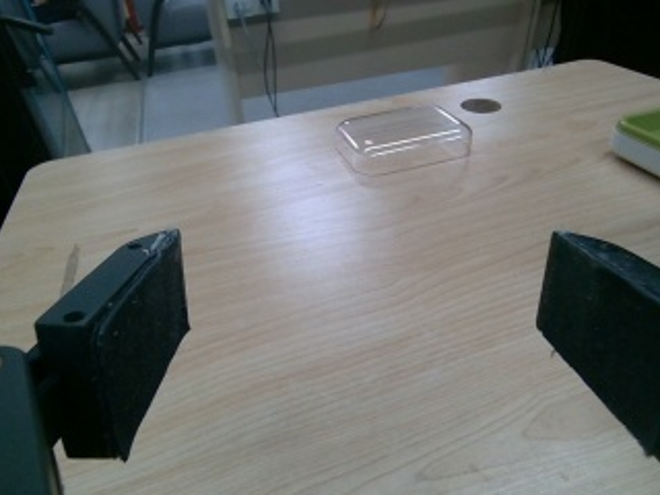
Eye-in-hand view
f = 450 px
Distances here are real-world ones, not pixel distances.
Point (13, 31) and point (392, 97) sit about 1274 millimeters from each other.
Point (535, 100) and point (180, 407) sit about 532 millimeters from each other.
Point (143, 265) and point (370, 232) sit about 302 millimeters from each other.
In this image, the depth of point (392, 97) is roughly 613 millimeters.
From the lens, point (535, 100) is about 558 millimeters away.
